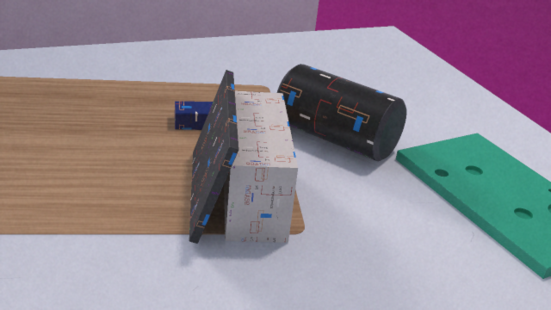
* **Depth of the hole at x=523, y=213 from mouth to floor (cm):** 0.4
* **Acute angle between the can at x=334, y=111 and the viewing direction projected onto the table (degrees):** 59
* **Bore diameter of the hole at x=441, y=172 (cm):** 1.4
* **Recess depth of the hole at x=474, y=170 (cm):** 0.4
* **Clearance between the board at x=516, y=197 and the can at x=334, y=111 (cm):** 0.5
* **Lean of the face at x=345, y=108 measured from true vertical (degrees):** 37
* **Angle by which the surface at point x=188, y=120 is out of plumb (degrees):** 0
